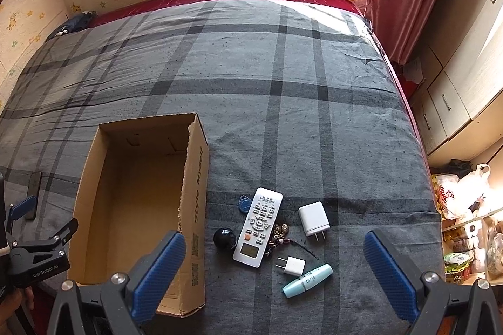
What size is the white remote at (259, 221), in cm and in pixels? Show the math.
True span ≈ 13.3 cm
Opposite edges: (245, 263), (270, 190)
Span in pixels = √((270 − 245)² + (263 − 190)²) = 77 px
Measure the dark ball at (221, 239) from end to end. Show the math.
True span ≈ 3.7 cm
Opposite edges: (213, 239), (237, 239)
Span in pixels = 237 − 213 = 24 px
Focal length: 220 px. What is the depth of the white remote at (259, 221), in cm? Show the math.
Distance = focal length × true span ÷ span in pixels = 220 × 13.3 ÷ 77 = 38.0 cm
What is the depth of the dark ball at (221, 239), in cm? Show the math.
Distance = focal length × true span ÷ span in pixels = 220 × 3.7 ÷ 24 = 33.9 cm
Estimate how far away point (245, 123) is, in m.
0.46
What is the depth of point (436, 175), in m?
1.03
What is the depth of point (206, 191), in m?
0.38
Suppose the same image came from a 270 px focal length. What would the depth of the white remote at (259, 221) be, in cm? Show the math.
Distance = focal length × true span ÷ span in pixels = 270 × 13.3 ÷ 77 = 46.6 cm
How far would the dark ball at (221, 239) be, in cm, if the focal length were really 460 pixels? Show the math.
Distance = focal length × true span ÷ span in pixels = 460 × 3.7 ÷ 24 = 70.9 cm
